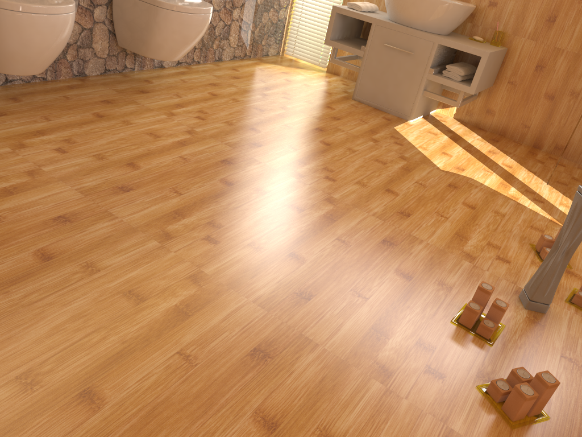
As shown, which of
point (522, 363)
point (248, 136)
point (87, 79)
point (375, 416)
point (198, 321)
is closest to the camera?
point (375, 416)

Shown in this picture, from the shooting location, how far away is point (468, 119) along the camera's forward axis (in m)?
3.75

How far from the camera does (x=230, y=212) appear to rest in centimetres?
193

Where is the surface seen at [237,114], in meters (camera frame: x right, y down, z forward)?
(-0.31, -0.60, 2.90)

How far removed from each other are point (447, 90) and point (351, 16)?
910 millimetres

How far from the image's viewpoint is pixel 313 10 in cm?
417

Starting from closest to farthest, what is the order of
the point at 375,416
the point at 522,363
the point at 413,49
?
the point at 375,416
the point at 522,363
the point at 413,49

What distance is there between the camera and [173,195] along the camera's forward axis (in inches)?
76.8

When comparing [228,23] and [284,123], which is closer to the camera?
[284,123]

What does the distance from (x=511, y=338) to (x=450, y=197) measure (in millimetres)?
1015

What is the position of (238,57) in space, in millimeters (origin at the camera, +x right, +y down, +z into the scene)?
(-412, -1258, 3948)

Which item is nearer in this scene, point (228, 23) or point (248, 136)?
point (248, 136)

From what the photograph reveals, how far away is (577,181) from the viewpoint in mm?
2911

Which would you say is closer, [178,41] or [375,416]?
[375,416]

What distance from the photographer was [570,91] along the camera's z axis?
3325 millimetres

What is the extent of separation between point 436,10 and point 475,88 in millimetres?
548

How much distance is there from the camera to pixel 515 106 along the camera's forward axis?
354cm

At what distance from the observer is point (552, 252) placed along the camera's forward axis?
1705 mm

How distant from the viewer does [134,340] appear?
1.28 meters

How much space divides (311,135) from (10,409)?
6.91 ft

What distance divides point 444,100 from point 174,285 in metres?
2.49

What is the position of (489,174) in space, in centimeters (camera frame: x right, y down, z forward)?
(114, -25, 288)

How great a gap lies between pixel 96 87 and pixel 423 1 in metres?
2.05
